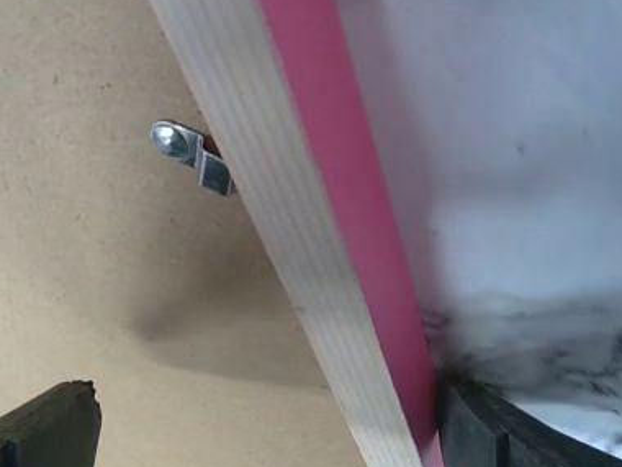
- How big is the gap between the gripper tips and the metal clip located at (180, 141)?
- I estimate 6.2 cm.
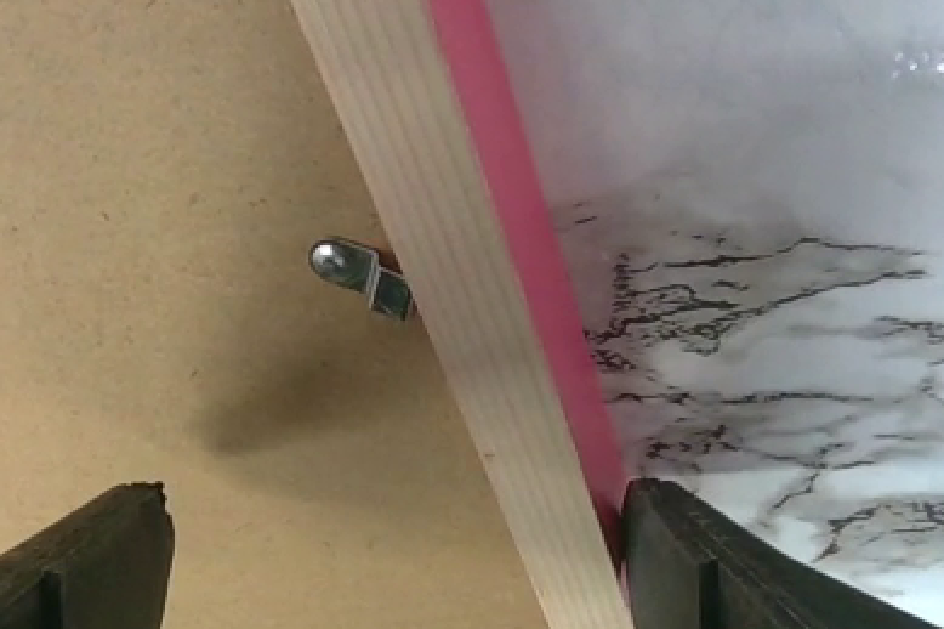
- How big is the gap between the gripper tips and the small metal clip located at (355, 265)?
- I estimate 3.9 cm.
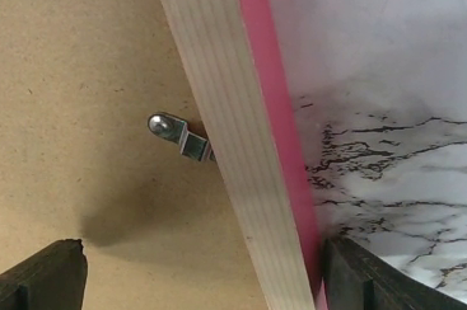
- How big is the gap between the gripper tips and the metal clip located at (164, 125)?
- I estimate 4.3 cm.
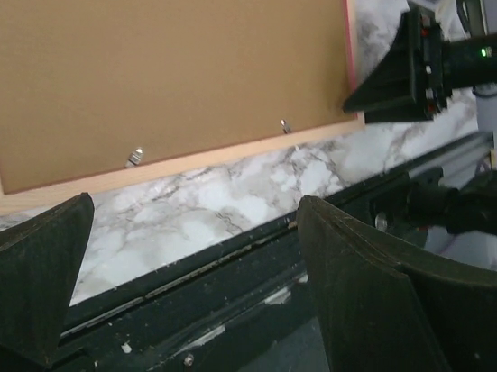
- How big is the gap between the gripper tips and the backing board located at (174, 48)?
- I estimate 22.8 cm.
